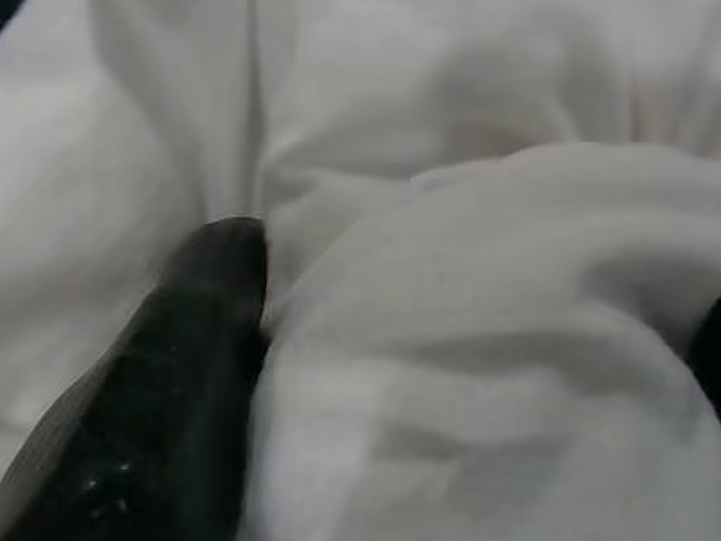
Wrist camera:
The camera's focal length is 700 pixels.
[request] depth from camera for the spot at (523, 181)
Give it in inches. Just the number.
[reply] 2.8
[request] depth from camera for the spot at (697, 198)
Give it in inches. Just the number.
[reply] 2.8
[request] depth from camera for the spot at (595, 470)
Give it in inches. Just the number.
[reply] 2.4
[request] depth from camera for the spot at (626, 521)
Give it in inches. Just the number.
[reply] 2.3
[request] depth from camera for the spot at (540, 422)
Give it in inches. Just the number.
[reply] 2.4
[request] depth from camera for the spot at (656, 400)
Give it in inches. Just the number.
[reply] 2.5
